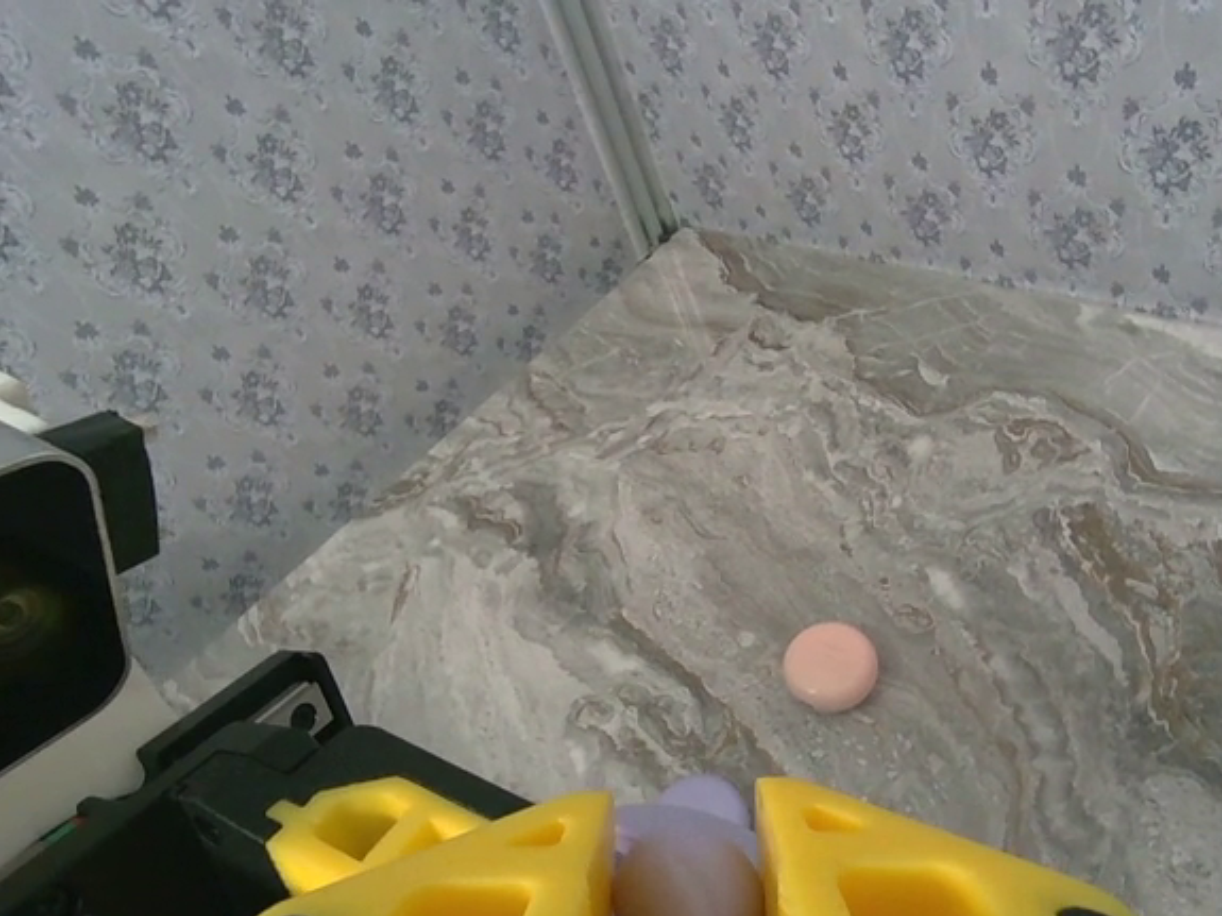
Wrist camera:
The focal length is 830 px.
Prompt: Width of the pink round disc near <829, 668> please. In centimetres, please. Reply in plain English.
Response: I'd say 4.9 cm.

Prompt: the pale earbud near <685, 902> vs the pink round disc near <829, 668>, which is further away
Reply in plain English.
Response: The more distant is the pink round disc.

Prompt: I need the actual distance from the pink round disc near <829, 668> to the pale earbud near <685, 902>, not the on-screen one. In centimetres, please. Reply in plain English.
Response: My estimate is 36.0 cm.

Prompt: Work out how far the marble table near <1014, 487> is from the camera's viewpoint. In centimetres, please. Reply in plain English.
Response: Approximately 49.1 cm.

